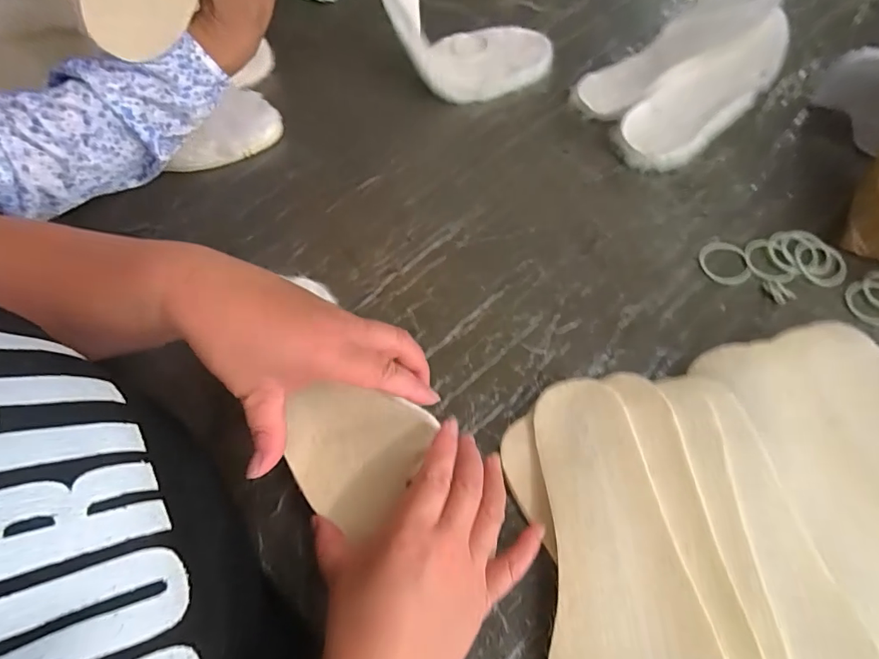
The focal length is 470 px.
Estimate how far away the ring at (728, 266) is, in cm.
40.9
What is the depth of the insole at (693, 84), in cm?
47.9
